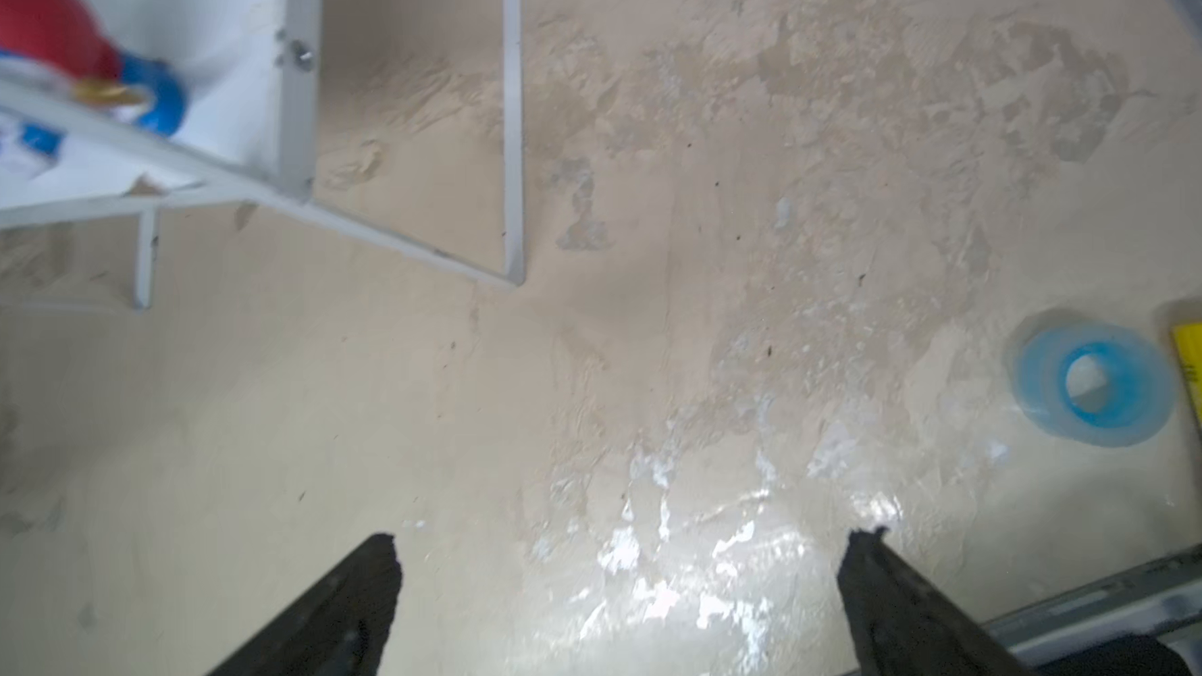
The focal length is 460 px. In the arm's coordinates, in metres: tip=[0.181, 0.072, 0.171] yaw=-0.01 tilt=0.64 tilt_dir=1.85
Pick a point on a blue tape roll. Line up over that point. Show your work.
Blue tape roll: at (1091, 382)
Where the gripper would land: (678, 445)
Gap right in the picture ~ 0.190 m
Gap up in the picture ~ 0.031 m
Picture right, in the arm's axes = (cos(yaw), sin(yaw)) = (cos(-0.01), sin(-0.01)) = (1.000, -0.010)
Picture up, in the arm's axes = (-sin(yaw), cos(yaw)) = (0.010, 1.000)
Move = gap right * picture right + gap up * picture up = 0.190 * (1.000, -0.010) + 0.031 * (0.010, 1.000) = (0.190, 0.029) m
Goal = tip + move = (0.181, 0.072) + (0.190, 0.029) = (0.371, 0.101) m
Length of the move = sqrt(0.190**2 + 0.029**2) = 0.192 m
Lined up already (within 0.02 m)? 0.192 >= 0.02, so no
